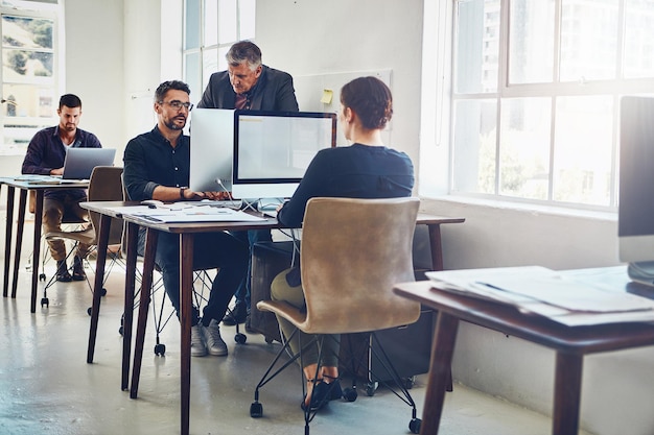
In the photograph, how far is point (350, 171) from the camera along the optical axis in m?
2.74

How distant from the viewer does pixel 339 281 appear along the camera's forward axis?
265 centimetres

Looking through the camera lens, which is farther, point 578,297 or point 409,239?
point 409,239

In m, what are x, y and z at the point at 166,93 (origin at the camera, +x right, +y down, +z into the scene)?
(-0.75, -0.58, 3.92)

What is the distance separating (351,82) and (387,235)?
0.58 meters

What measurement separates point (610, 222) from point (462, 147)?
1007 millimetres

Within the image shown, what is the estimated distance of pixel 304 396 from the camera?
3145 millimetres

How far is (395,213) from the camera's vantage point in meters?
2.67

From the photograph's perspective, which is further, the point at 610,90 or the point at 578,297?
the point at 610,90

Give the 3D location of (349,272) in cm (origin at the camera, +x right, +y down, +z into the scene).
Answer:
(7, 18, 265)

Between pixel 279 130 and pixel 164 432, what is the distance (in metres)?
1.35

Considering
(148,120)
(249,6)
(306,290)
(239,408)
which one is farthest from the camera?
(148,120)

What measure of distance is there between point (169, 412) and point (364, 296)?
0.96 metres

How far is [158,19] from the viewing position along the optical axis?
6742 millimetres

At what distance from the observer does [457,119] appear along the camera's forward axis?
3.76m

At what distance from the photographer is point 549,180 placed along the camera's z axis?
330cm

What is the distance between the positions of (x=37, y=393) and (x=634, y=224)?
2.46 m

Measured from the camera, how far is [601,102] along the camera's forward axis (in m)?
3.08

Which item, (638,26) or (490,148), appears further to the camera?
(490,148)

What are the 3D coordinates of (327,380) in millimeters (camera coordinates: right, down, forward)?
(2, 600, 3068)

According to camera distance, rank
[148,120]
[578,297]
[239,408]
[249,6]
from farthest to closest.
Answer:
[148,120], [249,6], [239,408], [578,297]

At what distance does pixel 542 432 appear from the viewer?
2.96 metres

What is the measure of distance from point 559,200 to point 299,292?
112 cm
